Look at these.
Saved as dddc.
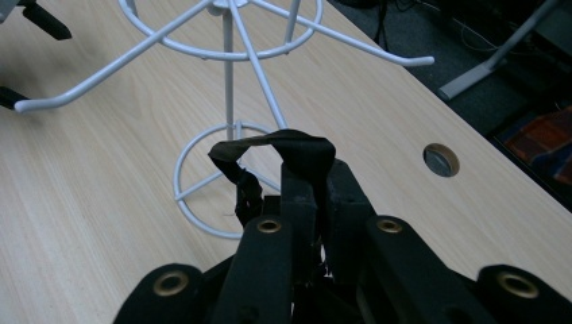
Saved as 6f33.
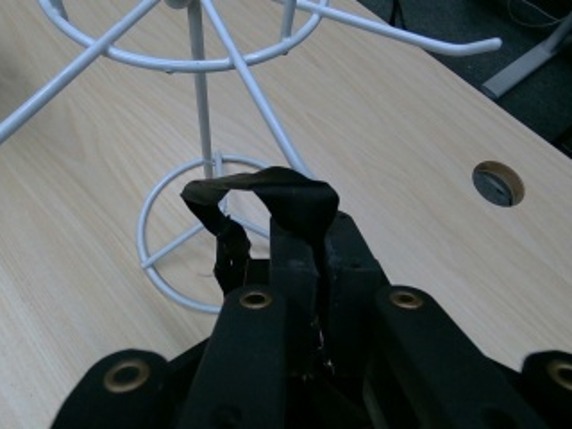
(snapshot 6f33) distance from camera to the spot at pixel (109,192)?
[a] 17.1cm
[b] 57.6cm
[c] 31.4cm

[c]

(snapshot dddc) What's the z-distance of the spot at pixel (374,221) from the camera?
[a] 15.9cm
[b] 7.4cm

[b]

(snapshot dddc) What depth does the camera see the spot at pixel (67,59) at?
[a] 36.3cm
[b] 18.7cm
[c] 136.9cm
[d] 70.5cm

[a]

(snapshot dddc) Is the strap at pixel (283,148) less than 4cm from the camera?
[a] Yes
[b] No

[b]

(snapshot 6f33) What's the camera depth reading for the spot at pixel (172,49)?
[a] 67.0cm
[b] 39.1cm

[b]

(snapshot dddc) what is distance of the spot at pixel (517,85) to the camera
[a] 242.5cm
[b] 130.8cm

[b]

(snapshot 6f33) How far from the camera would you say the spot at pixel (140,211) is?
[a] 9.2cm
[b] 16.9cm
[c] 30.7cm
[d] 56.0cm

[c]

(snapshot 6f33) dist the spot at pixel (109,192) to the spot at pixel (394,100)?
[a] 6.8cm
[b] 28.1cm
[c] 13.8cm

[b]

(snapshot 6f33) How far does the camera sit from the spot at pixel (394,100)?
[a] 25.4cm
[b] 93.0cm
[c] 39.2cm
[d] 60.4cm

[c]

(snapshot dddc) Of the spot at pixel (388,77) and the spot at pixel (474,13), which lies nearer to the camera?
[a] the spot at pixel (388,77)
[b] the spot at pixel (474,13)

[a]

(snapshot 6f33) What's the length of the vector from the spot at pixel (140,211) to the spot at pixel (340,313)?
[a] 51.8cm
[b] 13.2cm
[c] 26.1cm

[c]

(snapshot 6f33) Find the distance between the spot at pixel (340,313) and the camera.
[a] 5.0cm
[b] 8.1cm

[b]

